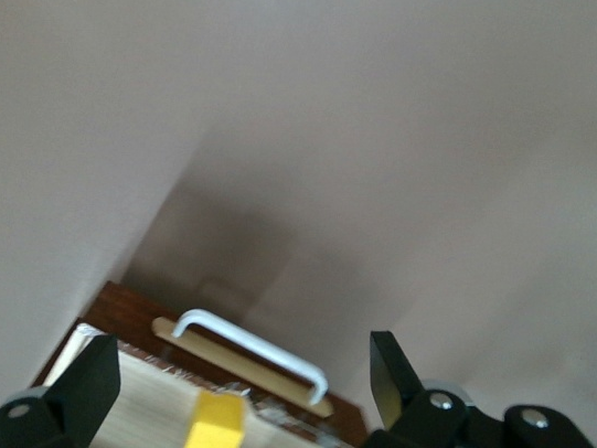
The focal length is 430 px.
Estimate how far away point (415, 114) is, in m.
0.499
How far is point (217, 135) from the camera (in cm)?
49.9
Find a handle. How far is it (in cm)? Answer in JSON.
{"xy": [251, 347], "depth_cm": 41.2}
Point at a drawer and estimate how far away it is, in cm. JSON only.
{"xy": [134, 404], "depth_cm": 46.0}
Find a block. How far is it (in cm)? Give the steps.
Position in the image: (217, 420)
Edge pixels: (191, 419), (244, 421)
Size in pixels = √((244 - 191)² + (421 - 419)²) = 53 px
Actual size ≈ 5.4 cm
Distance = focal length · actual size / size in pixels = 430 · 5.4 / 53 = 43.8 cm
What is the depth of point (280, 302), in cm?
57.1
